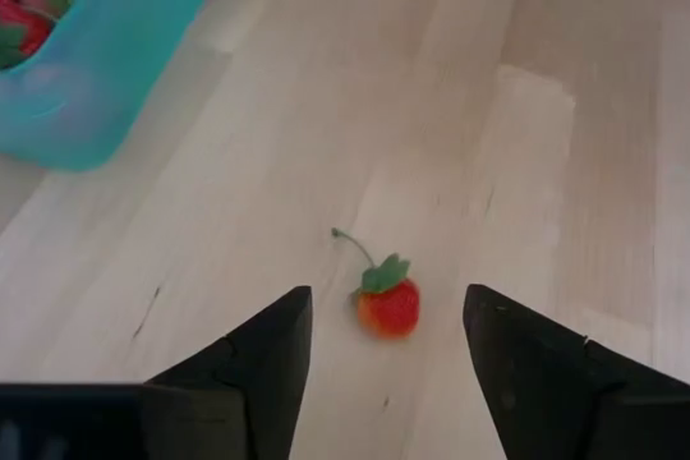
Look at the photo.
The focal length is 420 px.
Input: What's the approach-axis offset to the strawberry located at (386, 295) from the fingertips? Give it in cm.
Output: 5.5 centimeters
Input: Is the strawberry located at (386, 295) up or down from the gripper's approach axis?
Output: down
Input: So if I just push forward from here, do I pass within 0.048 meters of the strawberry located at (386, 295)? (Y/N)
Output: Y
